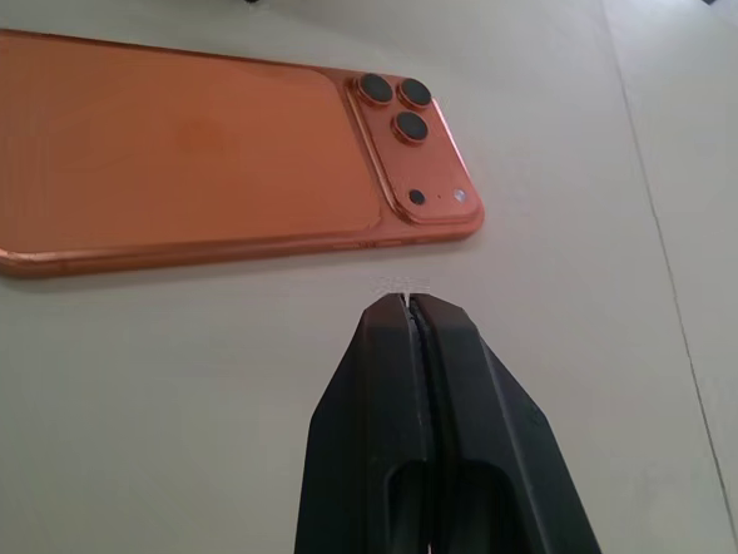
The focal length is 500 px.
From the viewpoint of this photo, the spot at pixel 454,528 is 6 centimeters away.
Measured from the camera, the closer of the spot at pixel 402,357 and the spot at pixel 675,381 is the spot at pixel 402,357.
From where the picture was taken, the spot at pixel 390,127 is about 21 centimeters away.
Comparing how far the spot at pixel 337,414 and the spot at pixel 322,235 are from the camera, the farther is the spot at pixel 322,235.
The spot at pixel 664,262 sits 27 centimeters from the camera.
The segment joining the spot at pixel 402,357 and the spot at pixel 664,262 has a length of 26 centimeters.
